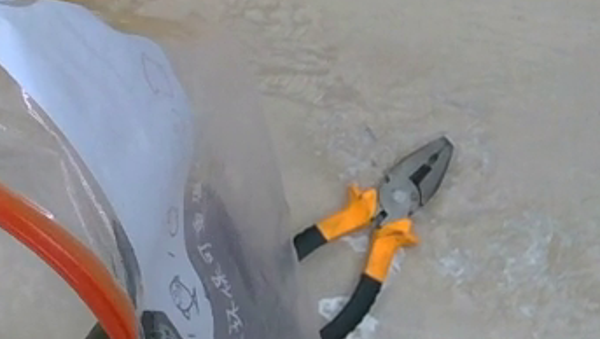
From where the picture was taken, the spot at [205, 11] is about 453 mm away.
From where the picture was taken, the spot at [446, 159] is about 428 mm away.
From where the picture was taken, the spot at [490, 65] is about 453 mm away.
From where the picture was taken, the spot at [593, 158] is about 442 mm away.
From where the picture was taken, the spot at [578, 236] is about 430 mm away.
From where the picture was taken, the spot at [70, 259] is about 113 mm away.
